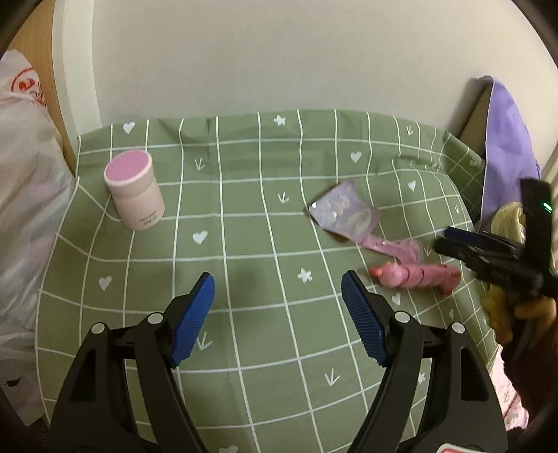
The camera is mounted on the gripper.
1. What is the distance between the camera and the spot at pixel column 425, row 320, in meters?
About 0.187 m
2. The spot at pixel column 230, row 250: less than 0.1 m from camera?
No
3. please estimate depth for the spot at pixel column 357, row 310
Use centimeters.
About 9.0 cm
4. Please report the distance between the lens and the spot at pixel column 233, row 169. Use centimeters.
About 24.7 cm
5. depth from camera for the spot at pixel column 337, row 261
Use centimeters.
About 21.5 cm
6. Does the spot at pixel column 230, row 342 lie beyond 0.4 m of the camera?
No
